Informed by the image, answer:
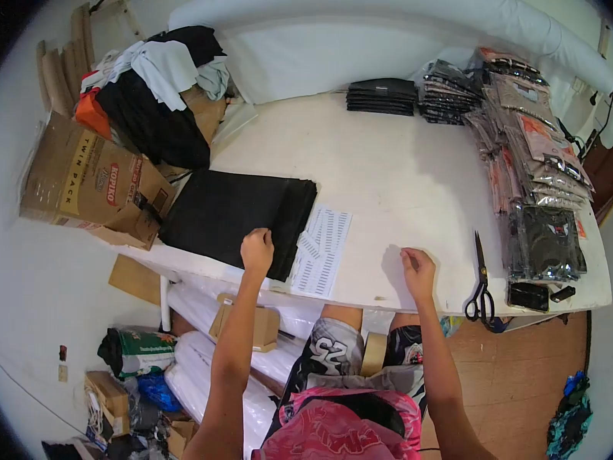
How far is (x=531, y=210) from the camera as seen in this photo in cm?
36.4

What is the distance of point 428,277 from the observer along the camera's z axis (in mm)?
454

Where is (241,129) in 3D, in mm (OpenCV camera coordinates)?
(-285, -434, 930)

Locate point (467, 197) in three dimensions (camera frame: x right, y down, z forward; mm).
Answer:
(480, -102, 584)

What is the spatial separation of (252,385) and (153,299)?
921 mm

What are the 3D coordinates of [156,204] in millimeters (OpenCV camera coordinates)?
(-542, -96, 722)

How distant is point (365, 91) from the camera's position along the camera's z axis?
815mm

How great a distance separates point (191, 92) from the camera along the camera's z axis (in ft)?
2.165

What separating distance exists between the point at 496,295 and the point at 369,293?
33.7cm

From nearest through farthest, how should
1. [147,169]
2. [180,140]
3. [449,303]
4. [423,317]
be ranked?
[423,317] < [449,303] < [147,169] < [180,140]

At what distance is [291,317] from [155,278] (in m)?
1.013

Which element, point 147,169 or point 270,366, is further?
point 270,366

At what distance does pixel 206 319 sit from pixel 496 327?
1.719m

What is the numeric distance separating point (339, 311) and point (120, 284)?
1.362 metres

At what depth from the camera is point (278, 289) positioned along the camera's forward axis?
0.563m

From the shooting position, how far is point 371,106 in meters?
0.824

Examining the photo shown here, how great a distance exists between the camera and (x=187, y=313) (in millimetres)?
1308

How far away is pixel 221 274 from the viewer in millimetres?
609

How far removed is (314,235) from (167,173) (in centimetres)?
65.2

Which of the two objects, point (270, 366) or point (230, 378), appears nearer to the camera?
point (230, 378)

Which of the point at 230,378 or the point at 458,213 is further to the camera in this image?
the point at 458,213

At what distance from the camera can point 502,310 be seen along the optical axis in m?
0.398

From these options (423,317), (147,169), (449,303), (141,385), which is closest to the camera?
(423,317)
